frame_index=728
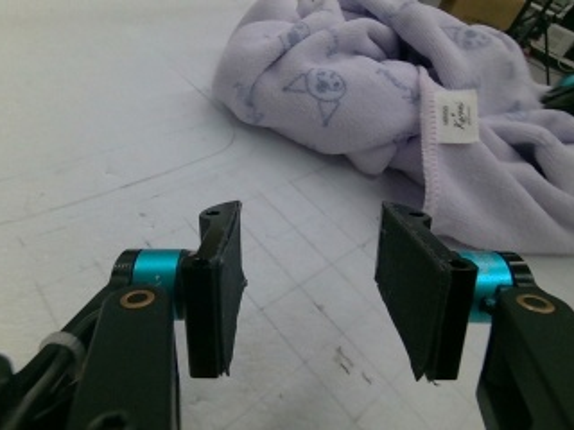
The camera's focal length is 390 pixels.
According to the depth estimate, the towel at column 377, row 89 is 18.7 centimeters from the camera.
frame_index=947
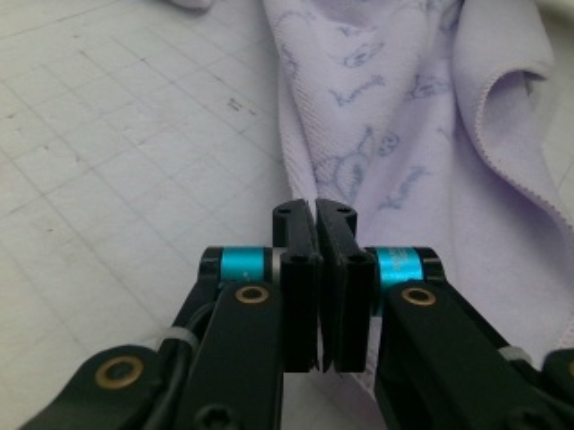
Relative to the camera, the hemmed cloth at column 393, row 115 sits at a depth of 19.6 centimeters.
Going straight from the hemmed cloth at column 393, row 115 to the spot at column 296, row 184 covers 7.6 centimeters.
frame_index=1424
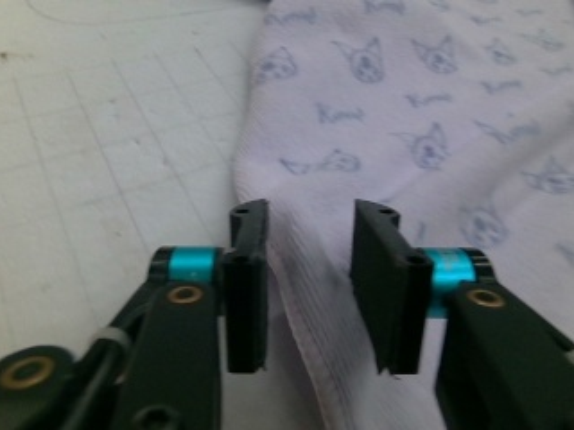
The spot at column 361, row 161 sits 16.1 centimeters from the camera.
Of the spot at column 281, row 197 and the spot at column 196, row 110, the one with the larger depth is the spot at column 196, row 110.
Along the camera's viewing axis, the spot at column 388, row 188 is 15.3 centimeters out.
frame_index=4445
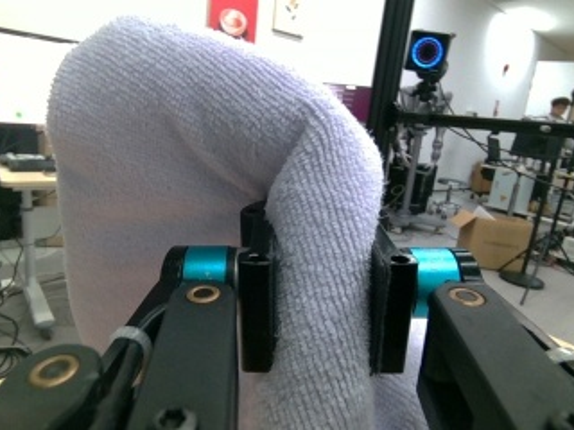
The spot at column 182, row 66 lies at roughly 8.8 centimeters from the camera.
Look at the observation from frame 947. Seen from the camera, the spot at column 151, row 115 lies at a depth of 17.2 centimeters.
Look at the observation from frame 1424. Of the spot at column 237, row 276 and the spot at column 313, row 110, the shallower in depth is the spot at column 237, row 276.
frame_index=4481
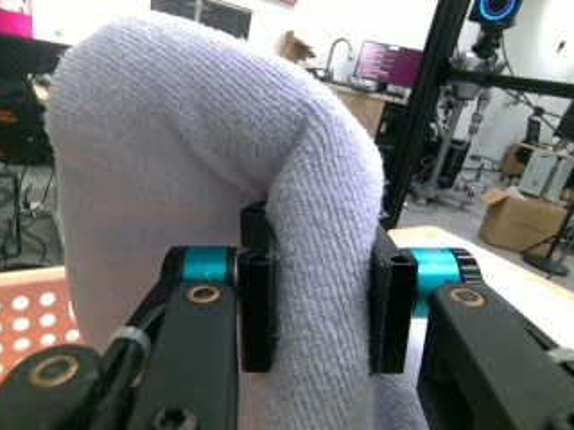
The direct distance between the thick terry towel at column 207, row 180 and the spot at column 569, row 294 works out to 72.8 centimeters.
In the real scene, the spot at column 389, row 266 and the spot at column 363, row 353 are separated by 2.0 centimeters, point to point.
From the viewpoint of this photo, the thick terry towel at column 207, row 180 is 9.6 centimeters away.
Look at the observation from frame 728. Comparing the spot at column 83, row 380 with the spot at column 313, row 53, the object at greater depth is the spot at column 313, row 53.
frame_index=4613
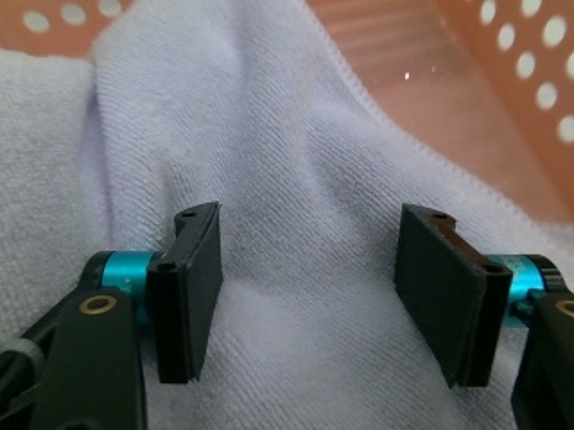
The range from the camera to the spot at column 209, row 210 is 9.5 centimeters.
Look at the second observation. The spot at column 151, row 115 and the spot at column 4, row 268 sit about 8.6 centimeters from each other.
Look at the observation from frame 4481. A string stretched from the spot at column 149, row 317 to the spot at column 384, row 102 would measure 394.5 centimeters.
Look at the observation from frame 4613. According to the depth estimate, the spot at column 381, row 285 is 11.2 centimeters from the camera.
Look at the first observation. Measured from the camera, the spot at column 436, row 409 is 13.3 centimeters away.
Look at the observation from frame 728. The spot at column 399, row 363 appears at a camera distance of 14.2 centimeters.
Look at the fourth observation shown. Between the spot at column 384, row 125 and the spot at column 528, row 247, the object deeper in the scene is the spot at column 528, row 247.
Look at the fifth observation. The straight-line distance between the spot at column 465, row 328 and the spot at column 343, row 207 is 3.3 centimeters.
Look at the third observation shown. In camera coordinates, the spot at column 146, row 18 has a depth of 19.4 centimeters.
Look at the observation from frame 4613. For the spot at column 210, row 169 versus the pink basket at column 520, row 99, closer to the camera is the spot at column 210, row 169.
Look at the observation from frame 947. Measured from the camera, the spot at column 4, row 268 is 12.1 centimeters away.
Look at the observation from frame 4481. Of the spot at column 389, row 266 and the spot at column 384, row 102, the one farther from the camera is the spot at column 384, row 102.
